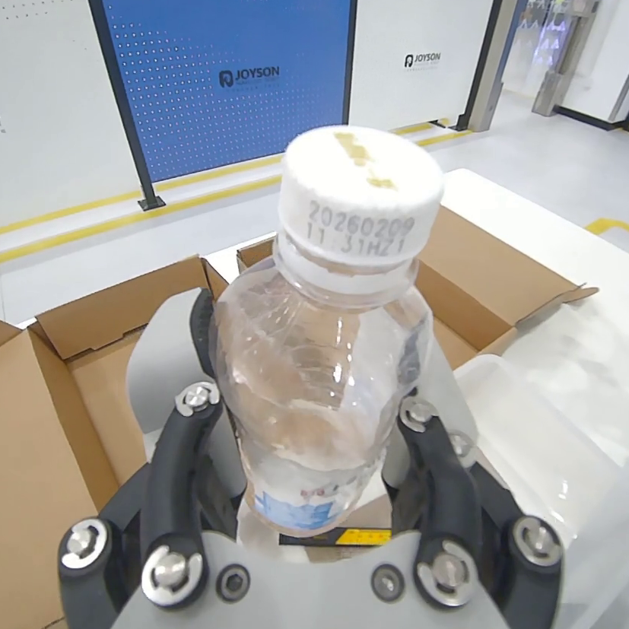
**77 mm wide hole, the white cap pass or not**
yes

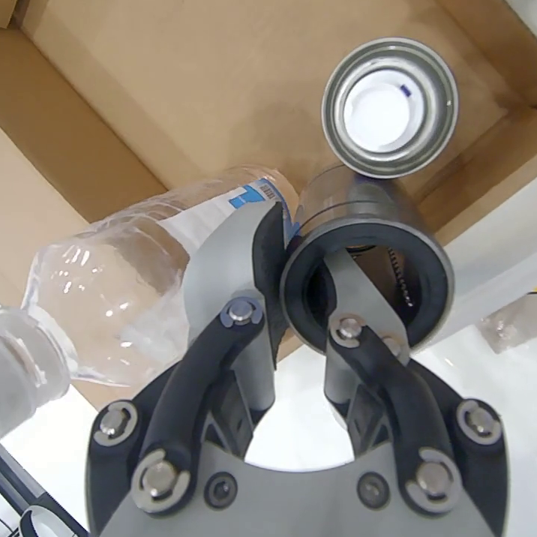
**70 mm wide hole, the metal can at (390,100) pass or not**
yes

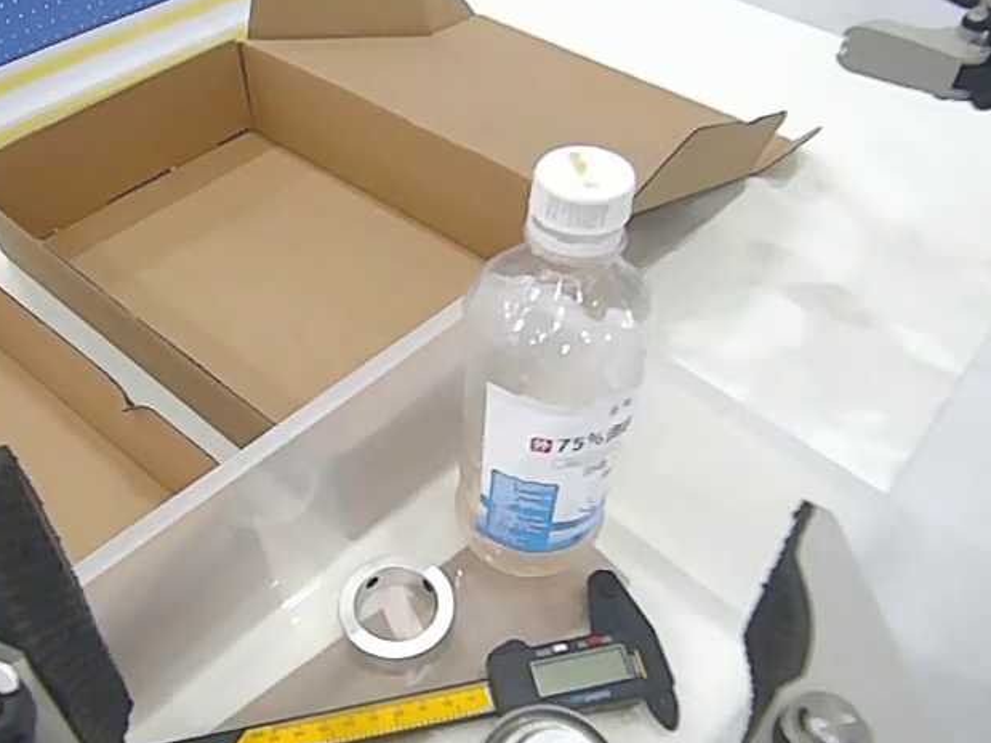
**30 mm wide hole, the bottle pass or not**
no

